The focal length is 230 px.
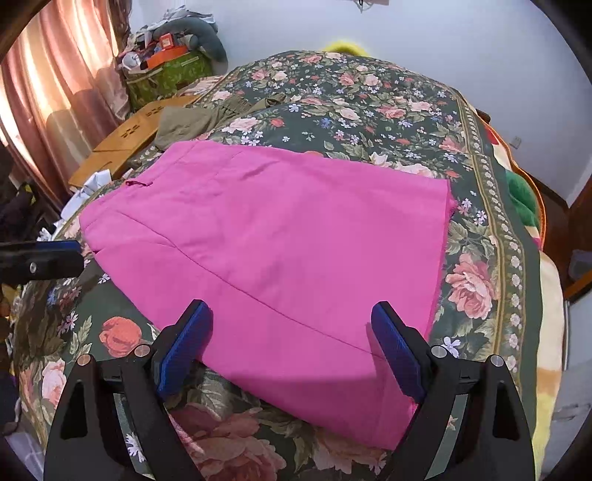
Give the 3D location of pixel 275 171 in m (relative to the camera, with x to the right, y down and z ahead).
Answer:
(-0.015, -0.076, 0.227)

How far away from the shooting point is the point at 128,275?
0.115 metres

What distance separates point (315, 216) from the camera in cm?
18.5

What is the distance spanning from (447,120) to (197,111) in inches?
22.61

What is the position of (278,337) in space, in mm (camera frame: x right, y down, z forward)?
(-6, 47, 112)

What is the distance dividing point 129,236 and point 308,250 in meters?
0.133

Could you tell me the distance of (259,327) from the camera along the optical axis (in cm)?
11.4

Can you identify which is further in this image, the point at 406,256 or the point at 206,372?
the point at 406,256

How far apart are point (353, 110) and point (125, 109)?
1.786 m

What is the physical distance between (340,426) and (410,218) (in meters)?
0.176

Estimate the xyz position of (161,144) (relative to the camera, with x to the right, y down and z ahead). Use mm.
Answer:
(-283, -223, 410)

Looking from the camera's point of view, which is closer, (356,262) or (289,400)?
(289,400)

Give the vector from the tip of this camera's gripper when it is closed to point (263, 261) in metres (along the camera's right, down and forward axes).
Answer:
(-0.017, -0.027, 0.016)

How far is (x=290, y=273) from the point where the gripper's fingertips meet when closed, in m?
0.023

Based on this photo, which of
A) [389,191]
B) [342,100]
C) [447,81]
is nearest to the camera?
[389,191]

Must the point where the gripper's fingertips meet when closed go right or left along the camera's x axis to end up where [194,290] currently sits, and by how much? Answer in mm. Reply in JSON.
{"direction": "left", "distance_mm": 55}

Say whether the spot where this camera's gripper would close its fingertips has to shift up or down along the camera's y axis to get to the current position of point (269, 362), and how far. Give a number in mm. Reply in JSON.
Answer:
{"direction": "down", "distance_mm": 20}

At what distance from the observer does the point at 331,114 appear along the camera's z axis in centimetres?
32.3

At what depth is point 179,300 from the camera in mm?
113

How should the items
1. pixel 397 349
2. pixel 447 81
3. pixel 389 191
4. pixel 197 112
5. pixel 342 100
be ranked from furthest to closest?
pixel 447 81, pixel 197 112, pixel 342 100, pixel 389 191, pixel 397 349

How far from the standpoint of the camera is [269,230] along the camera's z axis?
6.59 inches

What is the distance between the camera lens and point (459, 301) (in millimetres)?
140

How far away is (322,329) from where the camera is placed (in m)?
0.118

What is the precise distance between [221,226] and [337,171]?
0.136 meters

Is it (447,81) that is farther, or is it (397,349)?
(447,81)

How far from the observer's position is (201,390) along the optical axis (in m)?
0.086

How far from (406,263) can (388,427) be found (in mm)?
119
